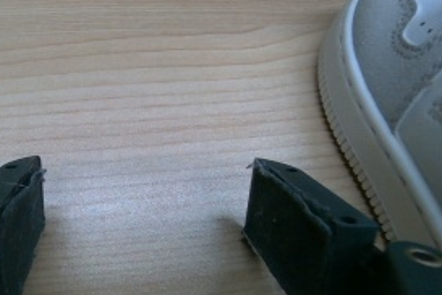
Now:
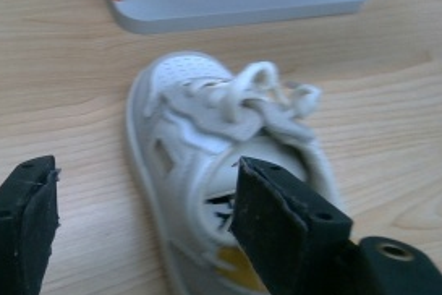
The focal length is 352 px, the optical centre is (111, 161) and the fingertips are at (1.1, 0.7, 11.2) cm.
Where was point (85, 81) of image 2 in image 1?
[249, 3]
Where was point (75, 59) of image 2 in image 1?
out of view
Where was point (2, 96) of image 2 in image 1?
[129, 12]
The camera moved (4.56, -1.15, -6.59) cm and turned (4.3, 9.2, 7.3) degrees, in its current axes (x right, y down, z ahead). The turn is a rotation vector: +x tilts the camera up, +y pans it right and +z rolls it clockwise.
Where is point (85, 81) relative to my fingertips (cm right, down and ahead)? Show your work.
Same point in image 1: (249, 3)
Lens distortion: small
Corrected for the turn = (249, 3) rotated by (-4.3, -9.2, -7.3) degrees = (166, 28)
Shift in x = 166 - 85 = 81 px
Pixels from centre = 166 - 111 = 55 px
Depth = (focal length * move right - pixels from centre * move ahead) / shift = (352 * 4.56 - 55 * (-6.59)) / 81 = (1605.12 - (-362.45)) / 81 = 1967.57 / 81 = 24.3 cm
Right of the camera = (x - centre x) * depth / focal length = (85 - 111) * 24.3 / 352 = -1.8 cm
Down from the camera = (y - centre y) * depth / focal length = (81 - 161) * 24.3 / 352 = -5.5 cm
From the fingertips = (right, down, depth) - fingertips = (-1.8, -5.5, 24.3) - (1.1, 0.7, 11.2) = (-2.9, -6.2, 13.1) cm
Between the fingers? no
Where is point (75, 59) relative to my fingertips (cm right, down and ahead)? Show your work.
Same point in image 1: out of view, so can't triangulate
Estimated depth: about 25.1 cm
Right of the camera = (x - centre x) * depth / focal length = (75 - 111) * 25.1 / 352 = -2.6 cm
Down from the camera = (y - centre y) * depth / focal length = (59 - 161) * 25.1 / 352 = -7.3 cm
From the fingertips = (right, down, depth) - fingertips = (-2.6, -7.3, 25.1) - (1.1, 0.7, 11.2) = (-3.7, -8.0, 13.9) cm
Between the fingers? no
